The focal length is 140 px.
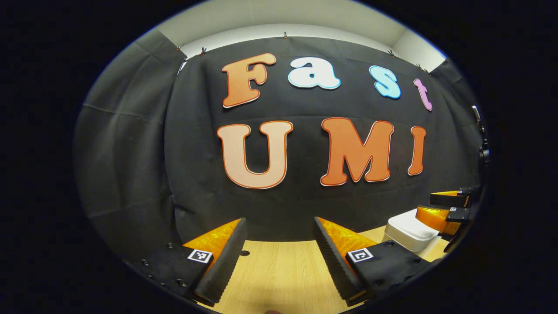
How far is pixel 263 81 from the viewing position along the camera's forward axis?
51.4 cm

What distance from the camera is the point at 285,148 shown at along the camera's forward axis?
0.53 m

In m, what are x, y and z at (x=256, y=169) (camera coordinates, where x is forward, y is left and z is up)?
(0.543, 0.082, -0.035)

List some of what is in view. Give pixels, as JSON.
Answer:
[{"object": "pale wooden desktop", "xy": [279, 274]}]

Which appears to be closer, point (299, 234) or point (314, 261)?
point (314, 261)

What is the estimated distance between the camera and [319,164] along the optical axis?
1.734ft

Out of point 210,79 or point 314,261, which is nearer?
point 314,261

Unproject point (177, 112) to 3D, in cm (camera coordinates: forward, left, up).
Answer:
(48.8, 46.5, 26.0)

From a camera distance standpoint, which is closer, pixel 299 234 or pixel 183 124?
pixel 183 124

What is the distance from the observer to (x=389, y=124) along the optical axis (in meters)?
0.48

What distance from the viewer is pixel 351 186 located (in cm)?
53.5

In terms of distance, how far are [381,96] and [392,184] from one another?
0.50 meters

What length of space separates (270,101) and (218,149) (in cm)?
31.7

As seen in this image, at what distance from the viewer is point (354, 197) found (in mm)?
541

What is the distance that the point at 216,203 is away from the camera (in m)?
0.57

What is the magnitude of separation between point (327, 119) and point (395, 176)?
464mm

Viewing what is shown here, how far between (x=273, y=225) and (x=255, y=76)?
77.5 centimetres

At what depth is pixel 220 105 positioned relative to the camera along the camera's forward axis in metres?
0.54
